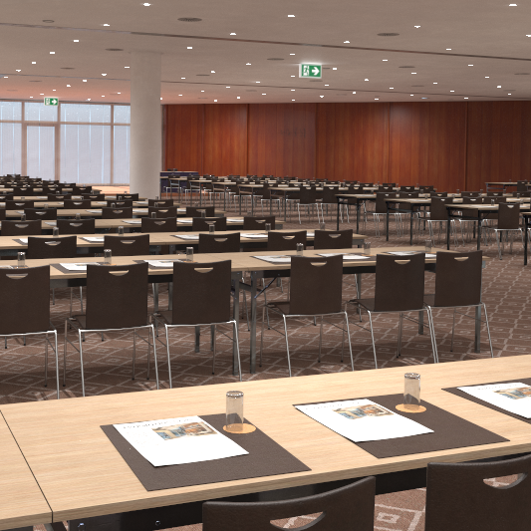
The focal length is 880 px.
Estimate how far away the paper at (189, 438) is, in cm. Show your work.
Endpoints: (113, 425), (248, 452)
True size ≈ 41.0 cm
Apparent size = √((248 − 113)² + (452 − 425)²) = 138 px
Distance = focal length × true size / apparent size = 880 × 41.0 / 138 = 261.4 cm
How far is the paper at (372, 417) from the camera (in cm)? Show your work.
Endpoints: (295, 406), (432, 431)
True size ≈ 45.1 cm
Apparent size = √((432 − 295)² + (431 − 406)²) = 139 px
Distance = focal length × true size / apparent size = 880 × 45.1 / 139 = 285.5 cm
